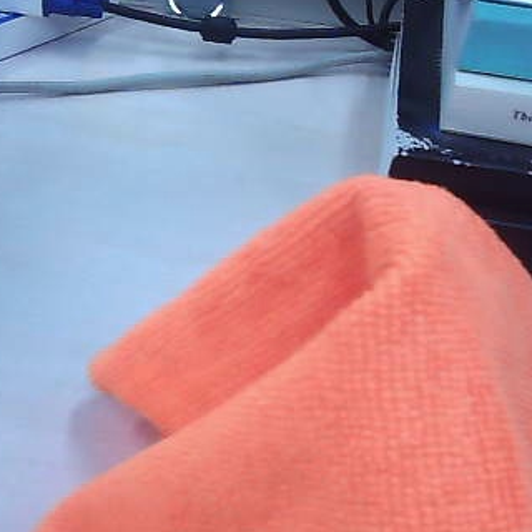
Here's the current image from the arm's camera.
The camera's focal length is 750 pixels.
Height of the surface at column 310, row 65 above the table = 0 cm
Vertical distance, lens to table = 20 cm
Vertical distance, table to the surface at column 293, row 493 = 8 cm
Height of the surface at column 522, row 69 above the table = 8 cm
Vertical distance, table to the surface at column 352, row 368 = 11 cm
